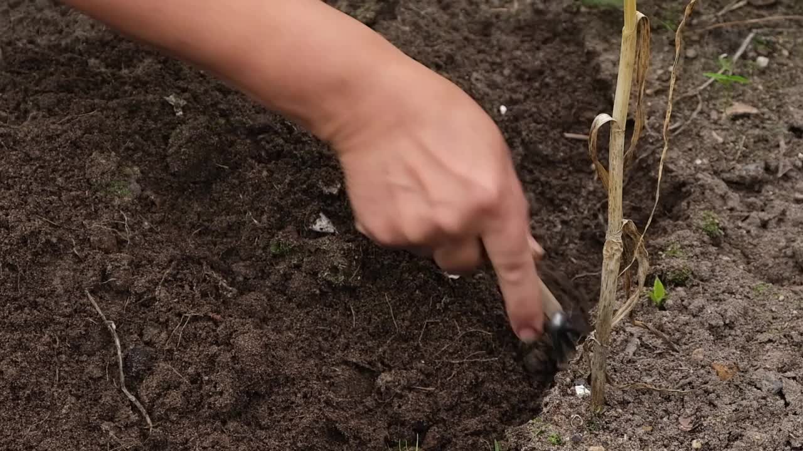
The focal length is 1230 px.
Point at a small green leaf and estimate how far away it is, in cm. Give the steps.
Position in the image: (727, 77)
Endpoints: (702, 74), (749, 82)
Size in pixels = √((749 − 702)² + (82 − 74)²) = 48 px
Real size ≈ 3.4 cm
Depth = focal length × real size / size in pixels = 1230 × 3.4 / 48 = 87.1 cm
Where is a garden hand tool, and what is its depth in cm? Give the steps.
Position in the image: (558, 326)
Endpoints: (539, 279), (568, 357)
Size in pixels = √((568 − 539)² + (357 − 279)²) = 83 px
Real size ≈ 5.2 cm
Depth = focal length × real size / size in pixels = 1230 × 5.2 / 83 = 77.1 cm
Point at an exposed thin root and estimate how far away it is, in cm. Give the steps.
Position in the image: (120, 360)
Endpoints: (88, 290), (148, 433)
Size in pixels = √((148 − 88)² + (433 − 290)²) = 155 px
Real size ≈ 9.3 cm
Depth = focal length × real size / size in pixels = 1230 × 9.3 / 155 = 73.8 cm
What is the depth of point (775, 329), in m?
0.754
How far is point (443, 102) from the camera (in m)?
0.671
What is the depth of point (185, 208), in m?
0.799
